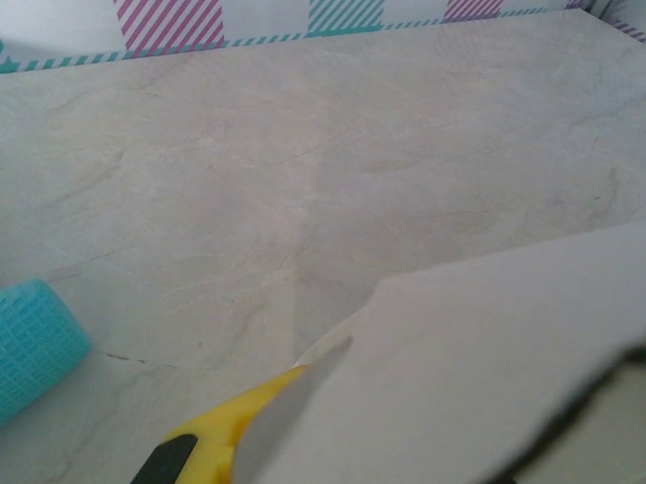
The 3D distance between the roll @ (35, 343) and the surface at (613, 113) comes to 44.4 cm.
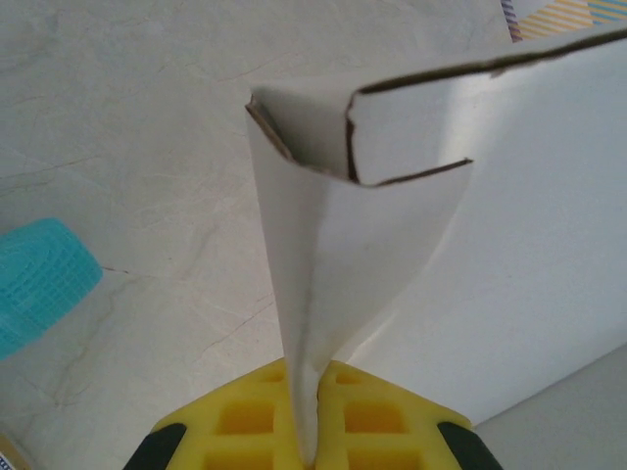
The 3D distance between the surface at (198, 169) and the surface at (33, 325) comes to 12.6 cm.
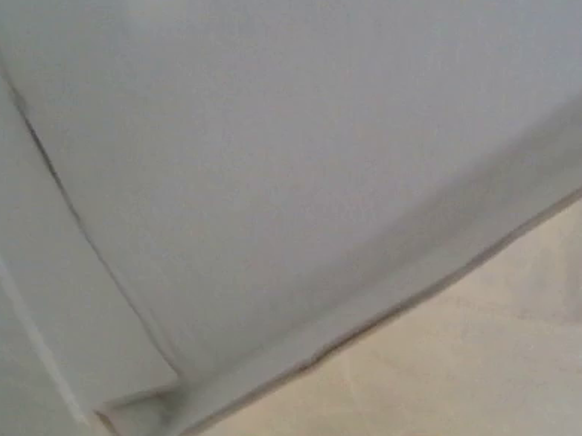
The 3D distance between the paper box @ (356, 115) and the surface at (33, 426) comes to 10.2 cm.
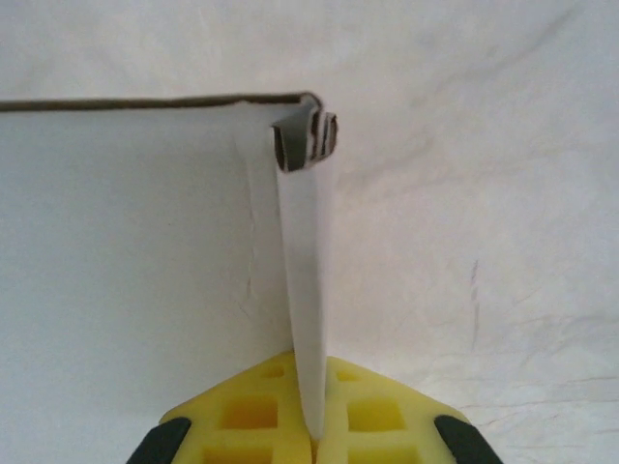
The 3D distance between the surface at (191, 62) and the surface at (606, 281) comes to 24.7 cm.
